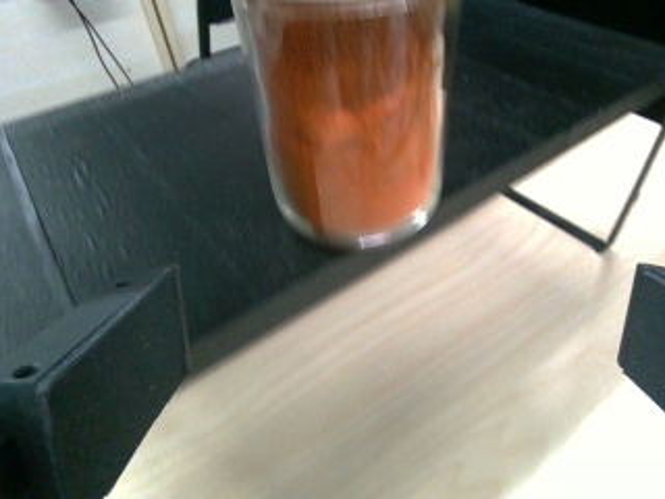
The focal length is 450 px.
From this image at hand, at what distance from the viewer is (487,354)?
0.268 meters

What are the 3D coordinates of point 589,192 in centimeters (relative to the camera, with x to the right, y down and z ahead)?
(21.8, -4.9, 37.0)

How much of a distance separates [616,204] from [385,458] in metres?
0.281

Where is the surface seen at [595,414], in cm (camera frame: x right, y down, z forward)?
(14.2, 8.9, 23.5)

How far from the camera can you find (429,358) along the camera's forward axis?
0.886 ft

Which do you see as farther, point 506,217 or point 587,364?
point 506,217

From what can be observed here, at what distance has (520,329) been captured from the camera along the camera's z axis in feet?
0.913

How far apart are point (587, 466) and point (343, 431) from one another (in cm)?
12.4

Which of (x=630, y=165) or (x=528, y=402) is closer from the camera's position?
(x=528, y=402)

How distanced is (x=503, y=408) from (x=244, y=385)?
0.148 m

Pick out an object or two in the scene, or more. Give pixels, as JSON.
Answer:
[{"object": "jar", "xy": [354, 115]}]

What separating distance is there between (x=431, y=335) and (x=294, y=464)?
0.364 feet

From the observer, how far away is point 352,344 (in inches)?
11.12

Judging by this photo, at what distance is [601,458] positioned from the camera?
0.718 feet

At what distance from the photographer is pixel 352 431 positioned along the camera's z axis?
0.794ft

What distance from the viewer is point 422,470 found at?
22.3cm

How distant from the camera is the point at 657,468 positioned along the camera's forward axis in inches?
8.36
